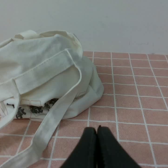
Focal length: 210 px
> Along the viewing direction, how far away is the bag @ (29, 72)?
It's about 28.4 centimetres away.
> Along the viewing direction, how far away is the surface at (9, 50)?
It's about 27.7 centimetres away.
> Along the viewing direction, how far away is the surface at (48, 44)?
It's about 28.7 centimetres away.
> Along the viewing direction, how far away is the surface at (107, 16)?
It's about 50.3 centimetres away.
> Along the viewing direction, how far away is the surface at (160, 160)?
It's about 10.5 centimetres away.
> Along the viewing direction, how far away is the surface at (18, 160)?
It's about 27.0 centimetres away.
